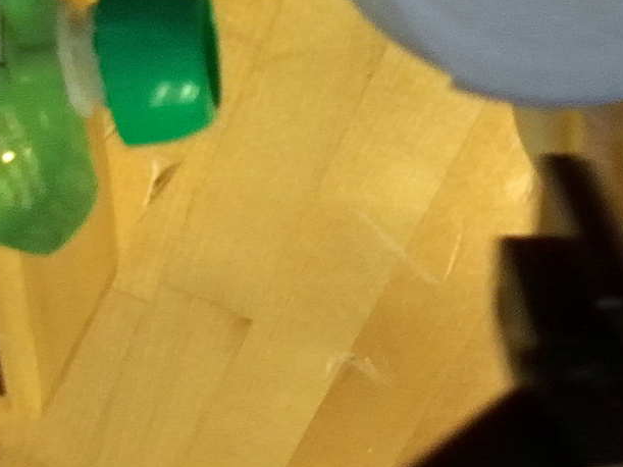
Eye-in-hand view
Input: How far from the camera would you say pixel (460, 222) is?
Output: 27.9 cm
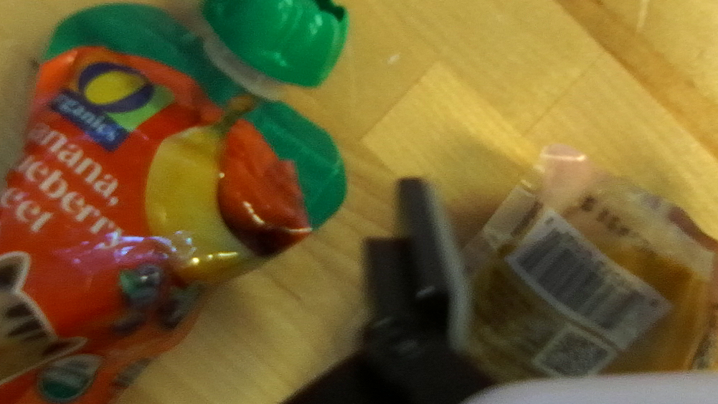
Input: How far from the camera would you say the green cap located at (275, 22) is?
Output: 14.7 cm
